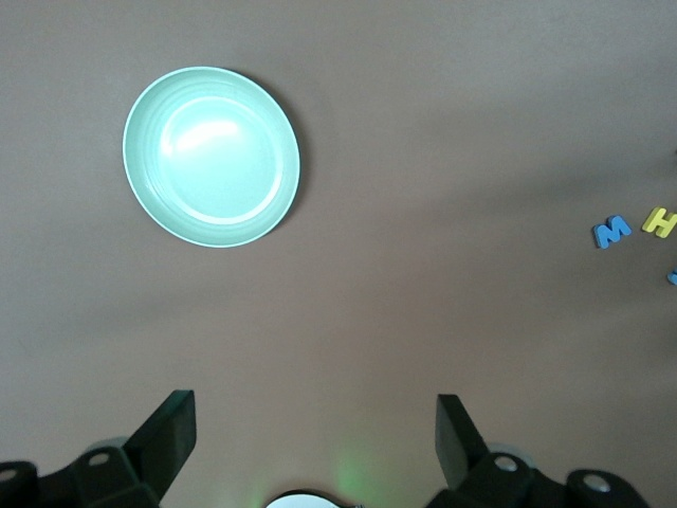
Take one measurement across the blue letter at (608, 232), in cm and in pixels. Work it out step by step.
Actual size ~ 4.1 cm
Endpoints: (596, 240), (625, 222)
Size in pixels = sqrt((625 - 596)**2 + (240 - 222)**2) = 34 px
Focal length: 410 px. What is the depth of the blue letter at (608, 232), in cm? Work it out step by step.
Depth = focal length * actual size / size in pixels = 410 * 4.1 / 34 = 49.4 cm
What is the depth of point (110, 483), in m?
0.094
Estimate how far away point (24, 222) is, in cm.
51.2
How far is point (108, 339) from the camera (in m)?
0.570
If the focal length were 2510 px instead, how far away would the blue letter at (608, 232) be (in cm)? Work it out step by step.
Depth = focal length * actual size / size in pixels = 2510 * 4.1 / 34 = 302.7 cm
